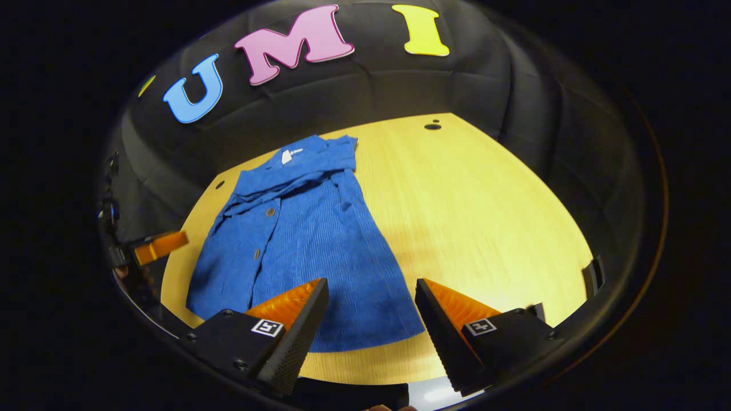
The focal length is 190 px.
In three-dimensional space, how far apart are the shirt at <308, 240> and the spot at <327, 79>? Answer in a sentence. A string stretched from the shirt at <308, 240> to the spot at <327, 79> would measure 0.553 metres.
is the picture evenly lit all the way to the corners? no, the middle is bright but the corners are almost completely black.
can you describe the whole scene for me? a blue button-up garment lies folded on a light wood table, seen through a wide fisheye lens. two black and orange gripper fingers reach in from the bottom. behind the table is a dark padded-looking backdrop with big colorful letters on it.
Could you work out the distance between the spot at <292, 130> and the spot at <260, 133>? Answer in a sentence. Measured point to point, the spot at <292, 130> and the spot at <260, 133> are 0.134 metres apart.
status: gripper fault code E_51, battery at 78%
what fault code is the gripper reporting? the gripper is reporting fault code E_51.
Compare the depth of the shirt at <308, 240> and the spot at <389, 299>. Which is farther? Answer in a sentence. Seen from the camera, of the shirt at <308, 240> and the spot at <389, 299> the further one is the shirt at <308, 240>.
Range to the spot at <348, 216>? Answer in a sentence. The photo places the spot at <348, 216> at a depth of 0.293 metres.
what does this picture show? a gripper's view of a blue piece of clothing lying on a wooden table in front of a black backdrop with colorful letters.
